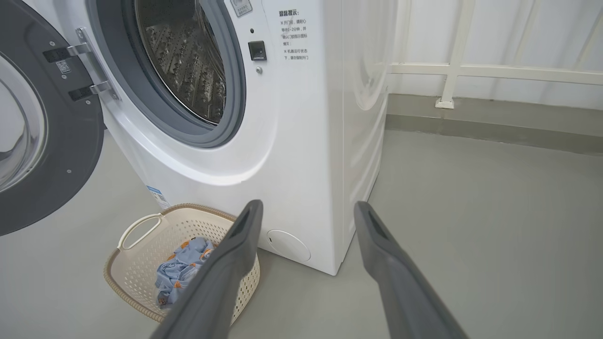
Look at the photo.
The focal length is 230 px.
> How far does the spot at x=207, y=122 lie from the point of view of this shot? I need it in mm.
476 mm.
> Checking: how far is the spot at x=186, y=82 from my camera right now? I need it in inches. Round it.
20 in.
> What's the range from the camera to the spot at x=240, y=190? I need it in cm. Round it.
45 cm.
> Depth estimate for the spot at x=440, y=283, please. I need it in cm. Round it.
48 cm.
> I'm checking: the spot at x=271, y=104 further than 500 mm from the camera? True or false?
False.
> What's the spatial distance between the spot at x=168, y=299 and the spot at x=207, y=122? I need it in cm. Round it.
35 cm.
